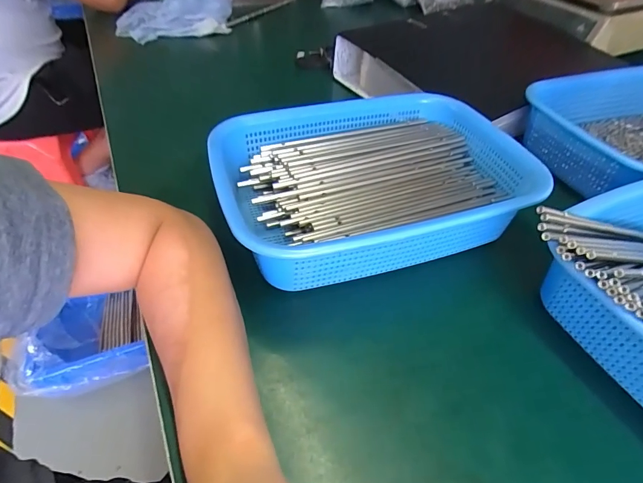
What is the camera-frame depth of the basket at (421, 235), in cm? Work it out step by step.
Opposite edges: (225, 218), (546, 166)
Actual span across the view ≈ 32.1 cm
Span in the image = √((546 - 225)² + (218 - 166)²) = 325 px
Focal length ≈ 390 px
Depth = focal length × actual span / span in the image = 390 × 32.1 / 325 = 38.5 cm
